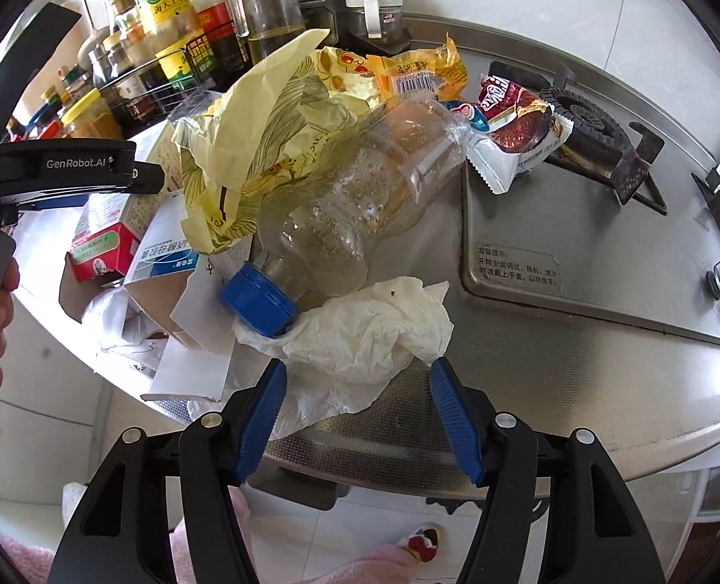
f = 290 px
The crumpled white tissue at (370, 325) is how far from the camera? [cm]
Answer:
11.6 cm
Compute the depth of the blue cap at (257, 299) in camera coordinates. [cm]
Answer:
10.5 cm
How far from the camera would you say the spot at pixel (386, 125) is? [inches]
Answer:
4.9 in
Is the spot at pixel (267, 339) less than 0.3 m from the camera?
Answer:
yes
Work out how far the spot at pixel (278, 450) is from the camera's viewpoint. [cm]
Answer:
11.7 cm
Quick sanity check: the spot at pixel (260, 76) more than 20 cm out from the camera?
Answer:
no
